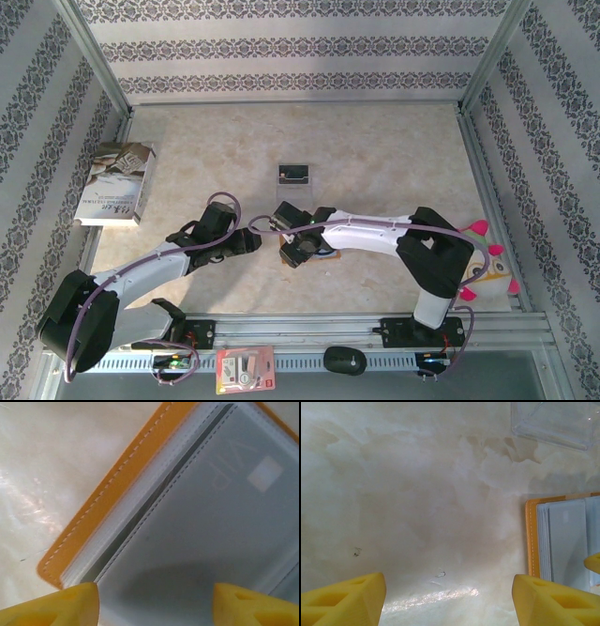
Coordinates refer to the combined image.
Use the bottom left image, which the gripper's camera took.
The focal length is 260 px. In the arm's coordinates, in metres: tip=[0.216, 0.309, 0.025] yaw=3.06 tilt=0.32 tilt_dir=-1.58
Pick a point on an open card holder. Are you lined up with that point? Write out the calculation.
Open card holder: at (135, 461)
Going straight down, the gripper lands at: (156, 588)
Offset right in the image: about -0.008 m
Offset up in the image: about 0.048 m
Image right, in the arm's axes = (cos(yaw), sin(yaw)) = (cos(3.06), sin(3.06)) = (-0.997, 0.082)
Image up, in the arm's axes = (-sin(yaw), cos(yaw)) = (-0.082, -0.997)
Move = offset right * image right + offset up * image up = -0.008 * (-0.997, 0.082) + 0.048 * (-0.082, -0.997) = (0.004, -0.049) m
New position = tip + move = (0.216, 0.309) + (0.004, -0.049) = (0.220, 0.260) m
Length of the move = sqrt(0.004^2 + (-0.049)^2) = 0.049 m
Lined up (within 0.02 m)? 0.049 >= 0.02, so no
